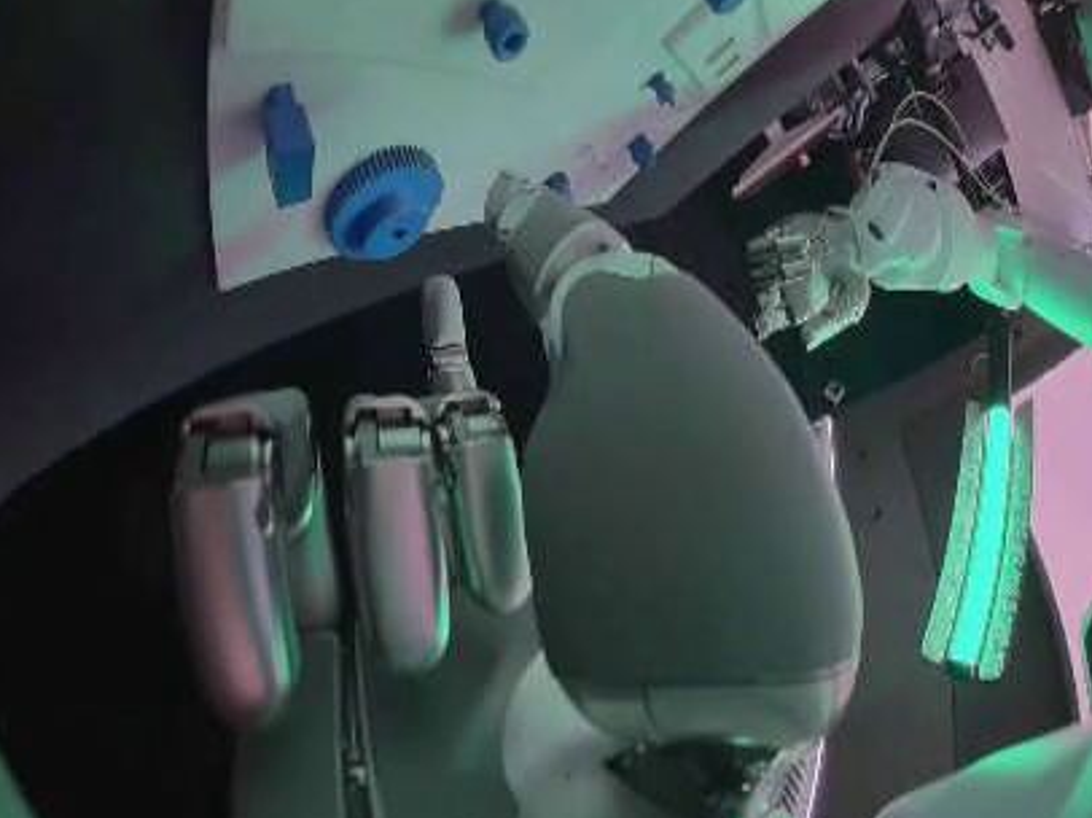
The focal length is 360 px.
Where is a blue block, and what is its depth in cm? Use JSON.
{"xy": [291, 146], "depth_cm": 8.3}
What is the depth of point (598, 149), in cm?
27.9
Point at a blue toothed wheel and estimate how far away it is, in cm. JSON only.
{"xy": [385, 200], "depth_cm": 14.8}
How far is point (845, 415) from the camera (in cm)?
203.1
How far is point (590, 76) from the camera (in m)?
0.179
